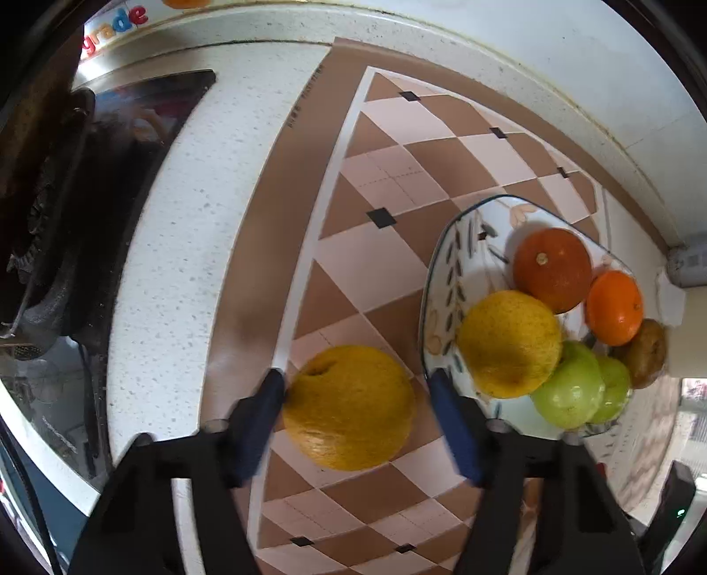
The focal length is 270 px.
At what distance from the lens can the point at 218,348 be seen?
14.8 centimetres

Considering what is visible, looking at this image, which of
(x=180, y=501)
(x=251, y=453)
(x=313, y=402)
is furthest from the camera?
(x=180, y=501)

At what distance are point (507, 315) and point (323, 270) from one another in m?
0.104

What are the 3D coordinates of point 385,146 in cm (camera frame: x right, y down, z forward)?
(2.1, -10.8, 16.8)

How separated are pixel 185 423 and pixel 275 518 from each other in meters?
0.094

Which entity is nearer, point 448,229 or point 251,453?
point 251,453

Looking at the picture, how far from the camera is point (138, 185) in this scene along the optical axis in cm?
14.4

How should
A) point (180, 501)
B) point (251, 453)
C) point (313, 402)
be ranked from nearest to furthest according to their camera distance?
point (251, 453)
point (313, 402)
point (180, 501)

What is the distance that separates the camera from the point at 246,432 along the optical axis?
7.4 cm

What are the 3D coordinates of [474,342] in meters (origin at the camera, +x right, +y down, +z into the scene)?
(0.057, 0.020, 0.120)

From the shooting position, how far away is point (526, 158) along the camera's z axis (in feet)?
0.604

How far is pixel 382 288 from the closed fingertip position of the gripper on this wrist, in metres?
0.054

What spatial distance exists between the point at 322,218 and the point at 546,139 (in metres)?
0.248

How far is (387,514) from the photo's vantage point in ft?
0.496

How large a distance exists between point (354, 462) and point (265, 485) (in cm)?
8.9

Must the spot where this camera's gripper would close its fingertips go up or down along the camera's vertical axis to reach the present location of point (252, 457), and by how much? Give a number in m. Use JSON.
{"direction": "down", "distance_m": 0.017}

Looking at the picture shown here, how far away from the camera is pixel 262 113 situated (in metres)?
0.160

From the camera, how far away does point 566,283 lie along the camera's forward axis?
0.385 ft

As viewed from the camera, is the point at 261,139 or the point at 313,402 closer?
the point at 313,402

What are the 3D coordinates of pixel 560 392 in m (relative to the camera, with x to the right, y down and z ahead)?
(0.119, 0.053, 0.118)

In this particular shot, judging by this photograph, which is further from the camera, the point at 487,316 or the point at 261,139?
the point at 261,139

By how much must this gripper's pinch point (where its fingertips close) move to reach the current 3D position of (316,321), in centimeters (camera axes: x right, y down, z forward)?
(-2.2, -2.2, 2.5)

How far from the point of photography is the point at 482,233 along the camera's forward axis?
153mm

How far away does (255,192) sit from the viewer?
0.512 ft

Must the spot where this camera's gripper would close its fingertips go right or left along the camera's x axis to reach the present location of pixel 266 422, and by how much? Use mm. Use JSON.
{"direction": "left", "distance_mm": 33}

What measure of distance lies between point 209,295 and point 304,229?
71 mm

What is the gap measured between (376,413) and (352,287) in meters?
0.077
